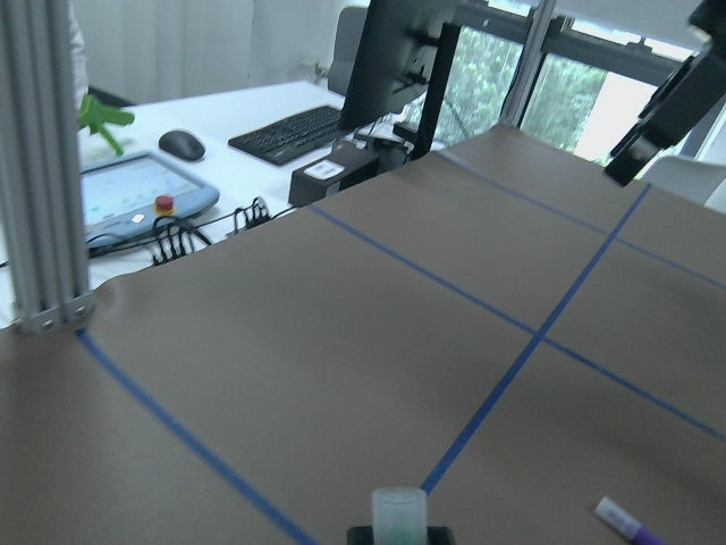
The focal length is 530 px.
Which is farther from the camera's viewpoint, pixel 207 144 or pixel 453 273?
pixel 207 144

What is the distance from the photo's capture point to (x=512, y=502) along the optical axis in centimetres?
46.0

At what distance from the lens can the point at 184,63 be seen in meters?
2.397

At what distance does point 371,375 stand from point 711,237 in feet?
2.894

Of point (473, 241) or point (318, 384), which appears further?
point (473, 241)

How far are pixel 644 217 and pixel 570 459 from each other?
2.447ft

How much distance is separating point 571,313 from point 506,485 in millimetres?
329

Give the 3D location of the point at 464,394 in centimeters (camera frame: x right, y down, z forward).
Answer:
(10.7, 12.7, 55.7)

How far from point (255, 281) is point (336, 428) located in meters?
0.235

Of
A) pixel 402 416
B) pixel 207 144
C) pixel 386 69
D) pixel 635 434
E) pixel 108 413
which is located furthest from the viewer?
pixel 207 144

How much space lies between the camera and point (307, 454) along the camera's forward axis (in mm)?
459

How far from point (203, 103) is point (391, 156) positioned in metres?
0.535

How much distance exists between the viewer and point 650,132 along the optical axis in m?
0.380

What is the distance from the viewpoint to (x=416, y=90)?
1.276 meters

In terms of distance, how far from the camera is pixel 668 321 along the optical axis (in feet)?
2.502

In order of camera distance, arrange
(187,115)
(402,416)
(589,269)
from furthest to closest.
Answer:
(187,115), (589,269), (402,416)

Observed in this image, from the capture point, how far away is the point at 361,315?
633mm

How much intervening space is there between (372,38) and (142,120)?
1.941 ft

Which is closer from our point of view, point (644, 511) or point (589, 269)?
point (644, 511)

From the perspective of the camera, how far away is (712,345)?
0.735 metres

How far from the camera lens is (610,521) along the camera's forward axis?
462 millimetres

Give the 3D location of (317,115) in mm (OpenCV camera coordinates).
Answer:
(-126, -436, 1440)

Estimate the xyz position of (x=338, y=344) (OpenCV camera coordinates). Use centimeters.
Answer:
(-2.7, 7.8, 58.4)
